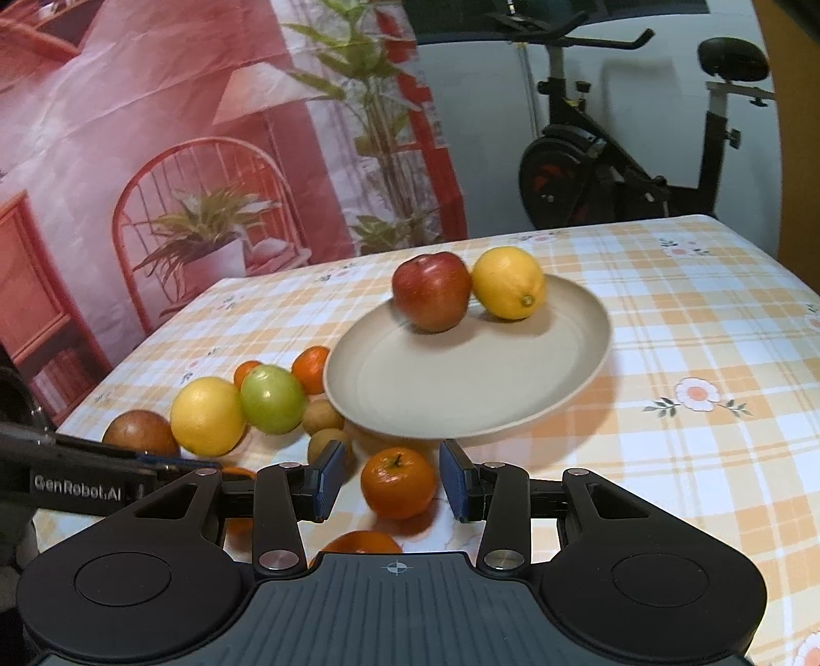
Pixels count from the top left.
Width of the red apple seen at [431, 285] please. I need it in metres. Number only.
0.059

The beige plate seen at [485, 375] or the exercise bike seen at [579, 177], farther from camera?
exercise bike

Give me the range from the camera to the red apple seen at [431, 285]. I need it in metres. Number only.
0.267

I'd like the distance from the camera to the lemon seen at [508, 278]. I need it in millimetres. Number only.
255

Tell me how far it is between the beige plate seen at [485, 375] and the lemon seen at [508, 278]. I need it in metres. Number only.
0.071

